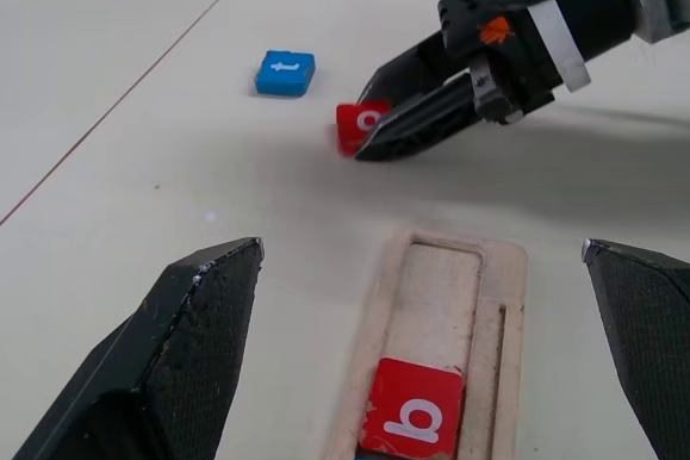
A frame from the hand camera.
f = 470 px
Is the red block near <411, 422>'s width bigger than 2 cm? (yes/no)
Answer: Yes
